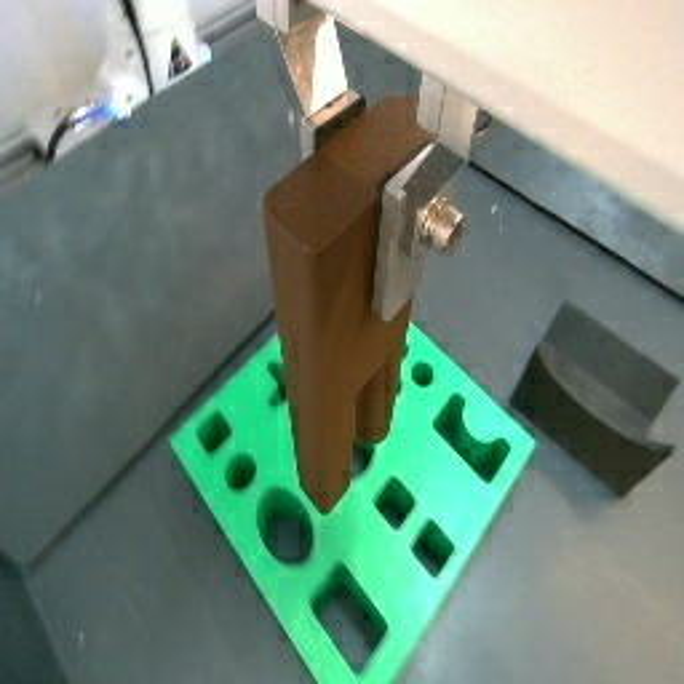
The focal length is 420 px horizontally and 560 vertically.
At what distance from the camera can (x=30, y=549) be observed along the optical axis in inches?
14.36

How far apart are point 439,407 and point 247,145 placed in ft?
0.970

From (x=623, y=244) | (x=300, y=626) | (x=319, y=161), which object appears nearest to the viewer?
(x=319, y=161)

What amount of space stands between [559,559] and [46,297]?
48.3cm

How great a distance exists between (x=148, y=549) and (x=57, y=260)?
8.25 inches

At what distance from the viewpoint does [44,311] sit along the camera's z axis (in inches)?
14.31

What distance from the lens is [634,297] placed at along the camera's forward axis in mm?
498

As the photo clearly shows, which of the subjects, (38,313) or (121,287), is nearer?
(38,313)

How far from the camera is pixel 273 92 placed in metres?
0.480

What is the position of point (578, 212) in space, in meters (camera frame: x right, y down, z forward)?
(0.319, -0.130, 0.542)

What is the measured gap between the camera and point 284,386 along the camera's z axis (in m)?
0.420

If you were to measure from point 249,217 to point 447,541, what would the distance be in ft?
1.051

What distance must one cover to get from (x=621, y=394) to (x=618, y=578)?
0.143m

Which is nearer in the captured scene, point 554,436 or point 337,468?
point 337,468

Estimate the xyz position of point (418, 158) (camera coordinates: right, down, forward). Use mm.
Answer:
(26, -43, 127)

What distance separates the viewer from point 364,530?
13.05 inches

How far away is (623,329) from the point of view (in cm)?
47.7

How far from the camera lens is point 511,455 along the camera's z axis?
0.357 m

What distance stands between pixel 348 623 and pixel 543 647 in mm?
158

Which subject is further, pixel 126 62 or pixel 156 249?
pixel 126 62

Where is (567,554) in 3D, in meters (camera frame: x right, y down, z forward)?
(0.207, 0.139, 0.367)

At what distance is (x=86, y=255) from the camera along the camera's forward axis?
1.247 ft

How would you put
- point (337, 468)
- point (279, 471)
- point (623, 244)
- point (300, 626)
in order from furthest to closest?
point (623, 244)
point (279, 471)
point (300, 626)
point (337, 468)
